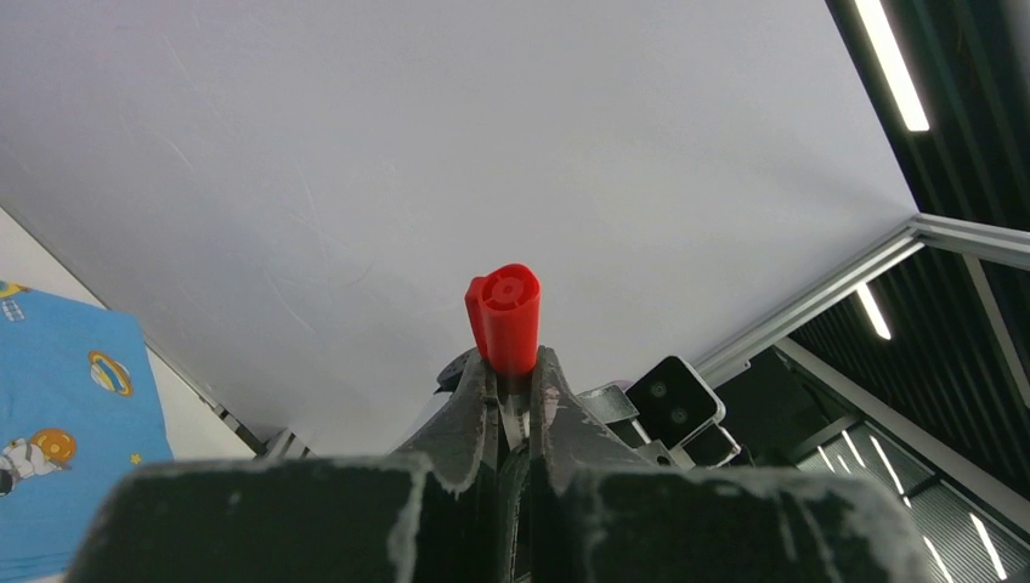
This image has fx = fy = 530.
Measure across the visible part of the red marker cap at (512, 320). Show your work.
Real span ~ 1.5 cm
Endpoints: (470, 320), (538, 320)
Span in the image = 538 - 470 = 68 px
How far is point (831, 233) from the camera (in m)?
0.746
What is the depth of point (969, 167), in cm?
218.5
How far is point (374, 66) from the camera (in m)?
0.630
